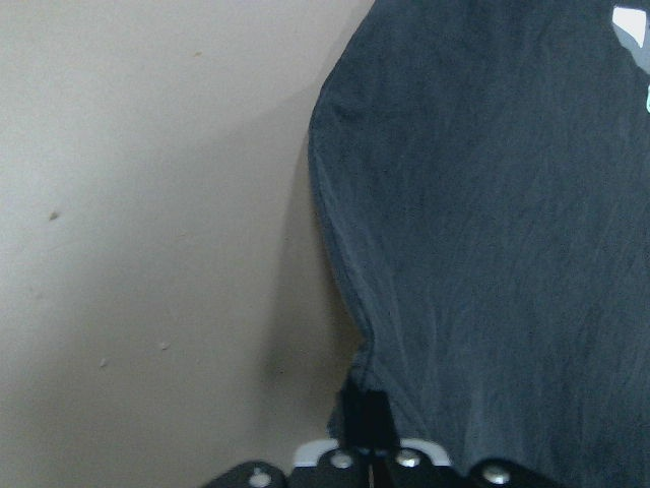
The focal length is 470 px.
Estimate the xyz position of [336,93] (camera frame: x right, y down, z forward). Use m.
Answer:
(0.007, -0.091, 0.281)

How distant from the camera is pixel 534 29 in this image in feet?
1.05

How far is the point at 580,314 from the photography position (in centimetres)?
31.6

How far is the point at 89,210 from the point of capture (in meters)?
0.25

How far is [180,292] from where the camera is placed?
0.26 metres

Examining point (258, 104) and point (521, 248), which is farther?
point (521, 248)

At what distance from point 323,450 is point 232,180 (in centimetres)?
19.1

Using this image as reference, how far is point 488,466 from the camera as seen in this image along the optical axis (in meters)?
0.10

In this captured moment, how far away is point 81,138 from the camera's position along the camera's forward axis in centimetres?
25.3

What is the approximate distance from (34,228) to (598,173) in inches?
13.99

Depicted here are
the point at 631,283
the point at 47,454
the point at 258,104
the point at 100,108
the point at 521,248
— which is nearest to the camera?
the point at 47,454

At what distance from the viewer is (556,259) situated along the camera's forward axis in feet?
1.03

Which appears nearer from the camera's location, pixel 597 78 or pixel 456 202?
pixel 456 202

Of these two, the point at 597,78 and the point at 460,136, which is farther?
the point at 597,78

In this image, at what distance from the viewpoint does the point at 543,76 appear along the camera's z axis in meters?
0.32

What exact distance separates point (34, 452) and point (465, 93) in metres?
0.32

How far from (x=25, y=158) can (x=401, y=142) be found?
20.7 cm

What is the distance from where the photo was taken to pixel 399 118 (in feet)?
0.95

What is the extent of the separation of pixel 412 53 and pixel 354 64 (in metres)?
0.04

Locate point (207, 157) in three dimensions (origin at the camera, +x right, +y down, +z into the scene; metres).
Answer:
(-0.068, -0.052, 0.273)

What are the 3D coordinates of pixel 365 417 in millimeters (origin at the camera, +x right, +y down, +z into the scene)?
(11, 48, 134)

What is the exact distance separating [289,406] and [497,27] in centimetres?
27.3

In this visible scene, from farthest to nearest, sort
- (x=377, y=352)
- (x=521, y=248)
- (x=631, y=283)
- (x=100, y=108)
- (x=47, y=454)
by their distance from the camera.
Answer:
1. (x=631, y=283)
2. (x=521, y=248)
3. (x=100, y=108)
4. (x=47, y=454)
5. (x=377, y=352)
